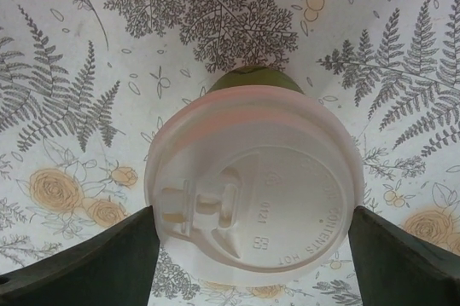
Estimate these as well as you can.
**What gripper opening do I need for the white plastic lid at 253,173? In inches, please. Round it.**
3 in

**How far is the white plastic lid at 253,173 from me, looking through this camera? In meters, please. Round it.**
0.13 m

